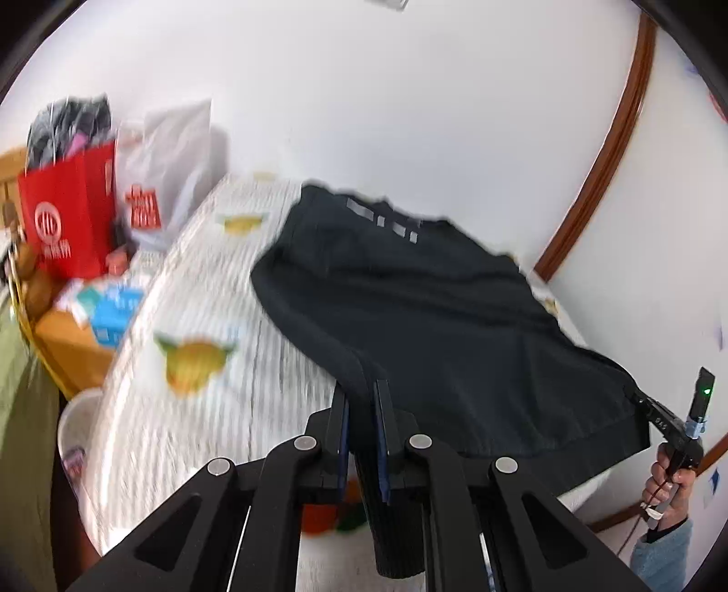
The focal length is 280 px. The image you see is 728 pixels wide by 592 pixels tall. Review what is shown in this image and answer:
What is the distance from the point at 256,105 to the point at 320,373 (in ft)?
1.791

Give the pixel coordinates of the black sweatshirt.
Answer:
[437,319]

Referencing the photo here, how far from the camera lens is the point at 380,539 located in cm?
9.5

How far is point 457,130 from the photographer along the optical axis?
1.703 feet

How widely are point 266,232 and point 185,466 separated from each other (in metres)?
0.319

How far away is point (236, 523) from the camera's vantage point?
0.055 metres

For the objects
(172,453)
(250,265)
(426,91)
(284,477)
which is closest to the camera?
(284,477)

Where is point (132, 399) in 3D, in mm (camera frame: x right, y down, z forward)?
(-180, 65, 159)

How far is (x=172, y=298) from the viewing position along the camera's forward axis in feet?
0.791

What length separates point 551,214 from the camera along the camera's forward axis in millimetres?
705

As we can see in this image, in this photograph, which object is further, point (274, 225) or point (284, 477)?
point (274, 225)

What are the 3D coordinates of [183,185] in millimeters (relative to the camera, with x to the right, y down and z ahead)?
(-344, -255, 422)

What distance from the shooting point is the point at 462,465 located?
6.6 cm

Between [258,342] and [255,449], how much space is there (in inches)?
3.95

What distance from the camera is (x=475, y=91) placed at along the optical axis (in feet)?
1.460

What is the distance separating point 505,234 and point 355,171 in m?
0.489

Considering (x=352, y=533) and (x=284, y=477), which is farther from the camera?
(x=352, y=533)

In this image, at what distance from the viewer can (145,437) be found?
0.146 meters
